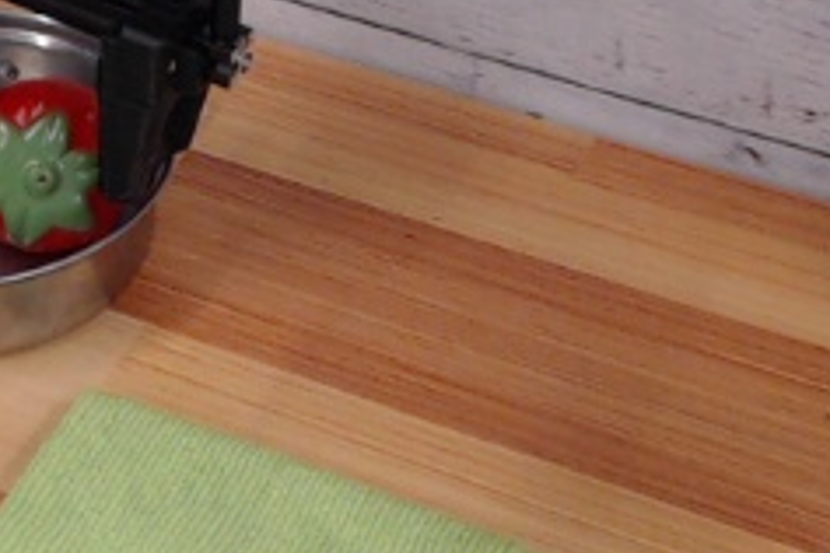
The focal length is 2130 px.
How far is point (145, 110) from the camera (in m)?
0.449
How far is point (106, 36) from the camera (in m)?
0.441
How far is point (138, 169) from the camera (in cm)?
46.5
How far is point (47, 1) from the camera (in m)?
0.458
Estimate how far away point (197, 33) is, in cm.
44.4
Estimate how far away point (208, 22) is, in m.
0.442
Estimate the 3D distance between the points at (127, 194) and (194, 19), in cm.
4.6
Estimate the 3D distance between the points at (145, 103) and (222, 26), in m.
0.024
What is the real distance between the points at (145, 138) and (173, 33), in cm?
2.7
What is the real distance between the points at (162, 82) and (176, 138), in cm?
4.1
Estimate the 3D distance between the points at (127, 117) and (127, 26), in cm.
2.3
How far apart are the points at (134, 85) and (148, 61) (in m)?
0.008
